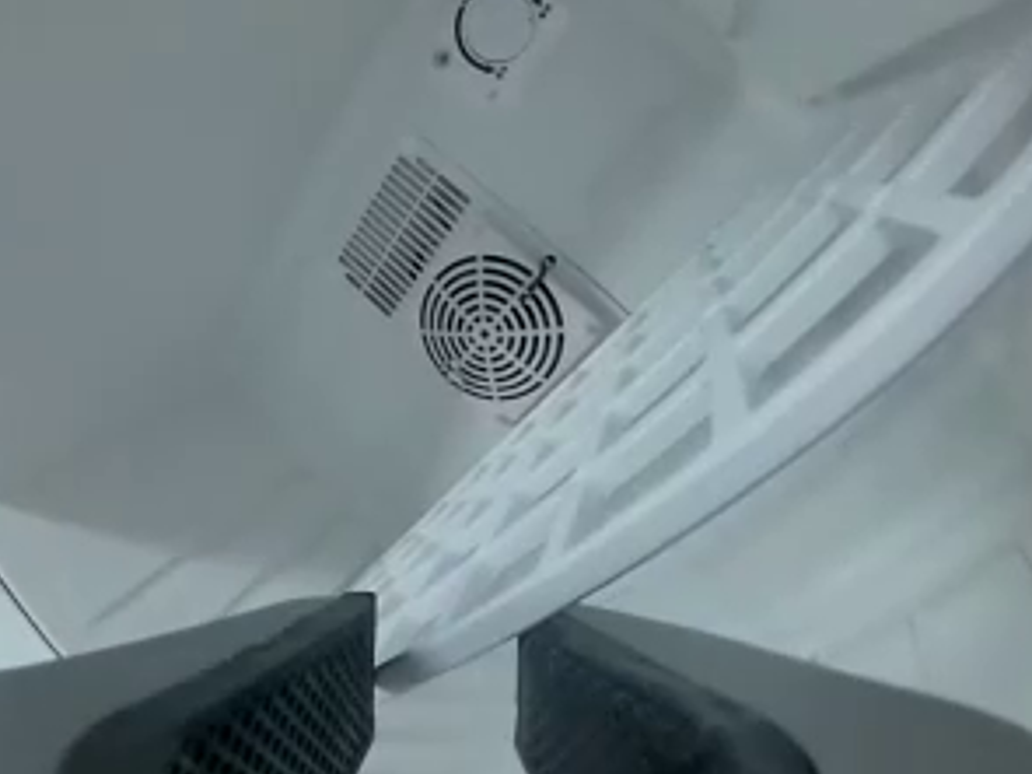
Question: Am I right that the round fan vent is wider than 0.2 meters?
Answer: No.

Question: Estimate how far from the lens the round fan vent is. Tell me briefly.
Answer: 0.263 meters, roughly.

